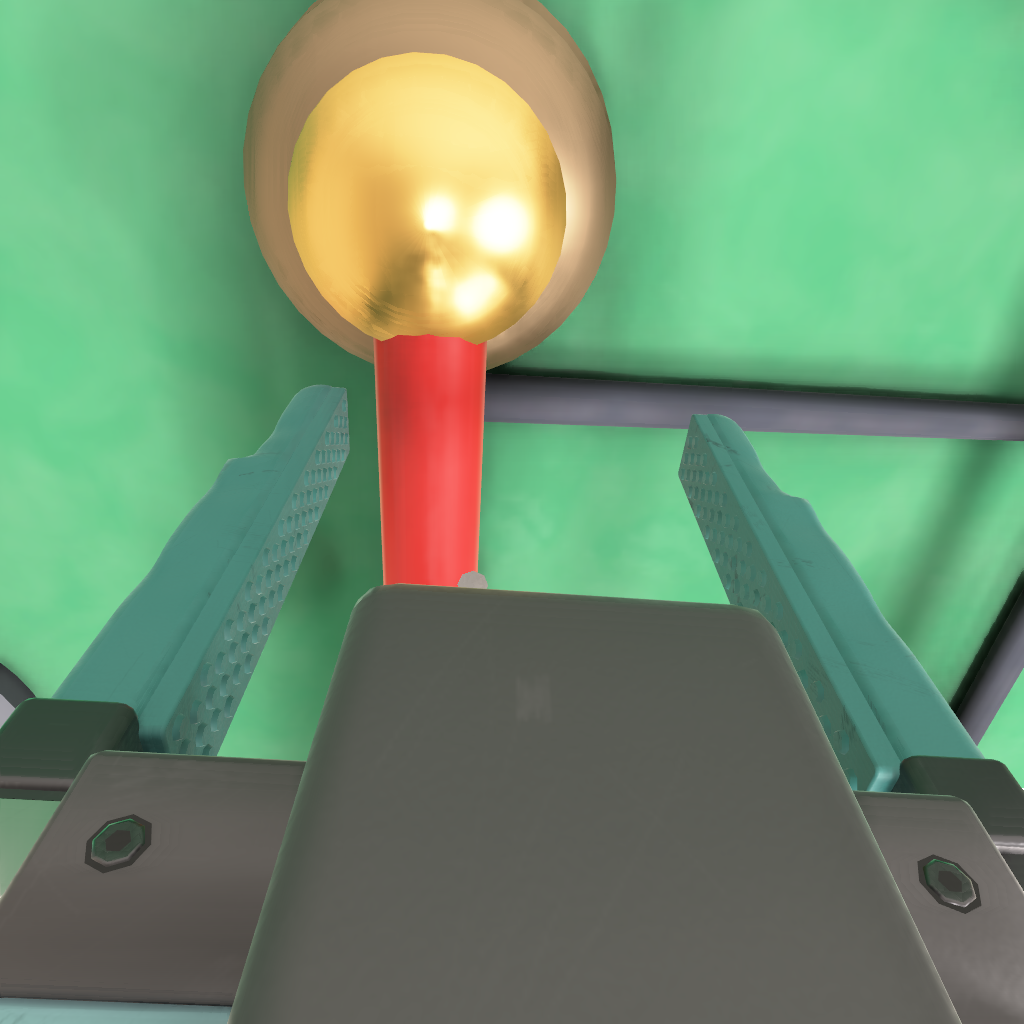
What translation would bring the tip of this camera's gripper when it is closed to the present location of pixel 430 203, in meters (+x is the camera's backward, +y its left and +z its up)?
(0.028, 0.018, 0.043)

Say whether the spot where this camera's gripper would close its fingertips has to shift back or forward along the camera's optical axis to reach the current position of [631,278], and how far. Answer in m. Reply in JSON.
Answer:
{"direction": "forward", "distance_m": 0.078}

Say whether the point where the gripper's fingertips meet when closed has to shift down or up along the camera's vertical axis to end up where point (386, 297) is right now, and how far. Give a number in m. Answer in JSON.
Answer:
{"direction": "up", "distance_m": 0.027}

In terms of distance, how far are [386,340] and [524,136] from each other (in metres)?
0.05

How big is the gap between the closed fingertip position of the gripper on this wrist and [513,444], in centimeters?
10.7

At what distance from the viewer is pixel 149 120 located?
0.695ft

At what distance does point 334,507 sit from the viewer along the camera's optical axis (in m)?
0.28

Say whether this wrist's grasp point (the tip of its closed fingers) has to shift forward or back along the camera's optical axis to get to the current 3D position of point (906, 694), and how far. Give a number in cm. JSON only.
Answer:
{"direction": "back", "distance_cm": 7.8}

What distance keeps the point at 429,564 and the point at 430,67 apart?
0.376ft

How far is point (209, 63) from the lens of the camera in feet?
0.68

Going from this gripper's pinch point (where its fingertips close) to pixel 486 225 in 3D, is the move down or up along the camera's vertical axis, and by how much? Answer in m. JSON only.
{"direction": "up", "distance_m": 0.040}

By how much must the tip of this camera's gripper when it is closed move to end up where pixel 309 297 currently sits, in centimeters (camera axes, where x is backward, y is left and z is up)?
(-1.4, 5.4, 3.7)

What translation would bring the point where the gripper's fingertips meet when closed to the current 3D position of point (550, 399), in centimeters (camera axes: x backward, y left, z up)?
(-8.0, -1.2, 2.1)

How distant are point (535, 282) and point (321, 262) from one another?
47 millimetres

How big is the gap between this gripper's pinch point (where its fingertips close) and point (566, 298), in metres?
0.04

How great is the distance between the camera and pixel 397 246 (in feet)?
0.47

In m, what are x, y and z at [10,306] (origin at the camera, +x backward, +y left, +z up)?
(-0.236, 0.170, 0.070)

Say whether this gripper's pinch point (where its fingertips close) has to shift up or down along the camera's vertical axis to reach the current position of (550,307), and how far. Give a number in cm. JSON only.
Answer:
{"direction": "up", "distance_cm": 3.5}

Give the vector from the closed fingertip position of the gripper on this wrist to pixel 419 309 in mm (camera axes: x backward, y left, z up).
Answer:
(15, 22, 25)

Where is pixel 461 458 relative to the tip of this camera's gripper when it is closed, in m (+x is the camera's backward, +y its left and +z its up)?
(-0.010, 0.014, -0.006)
